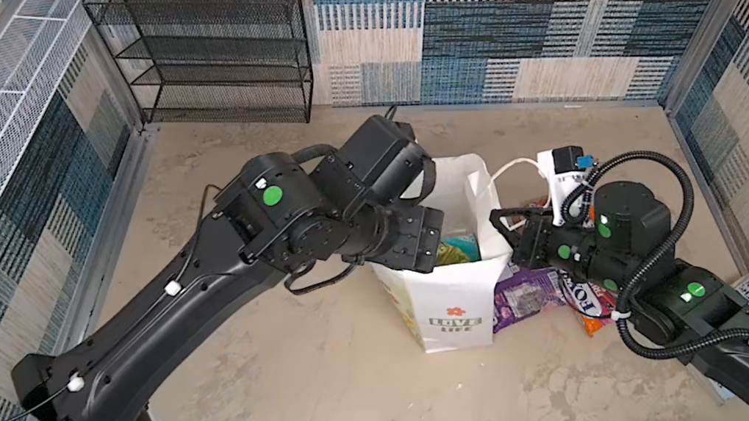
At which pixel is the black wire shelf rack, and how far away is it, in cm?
(211, 38), 113.5 cm
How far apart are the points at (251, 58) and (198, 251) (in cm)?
82.7
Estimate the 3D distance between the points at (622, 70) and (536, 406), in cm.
75.2
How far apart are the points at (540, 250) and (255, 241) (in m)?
0.38
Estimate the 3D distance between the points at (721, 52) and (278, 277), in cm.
106.6
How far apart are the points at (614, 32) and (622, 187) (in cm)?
69.1
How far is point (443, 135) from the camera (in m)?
1.20
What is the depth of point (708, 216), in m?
1.07
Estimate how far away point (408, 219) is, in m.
0.56
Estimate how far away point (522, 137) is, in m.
1.20
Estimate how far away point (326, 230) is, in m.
0.42
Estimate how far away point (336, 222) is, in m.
0.42
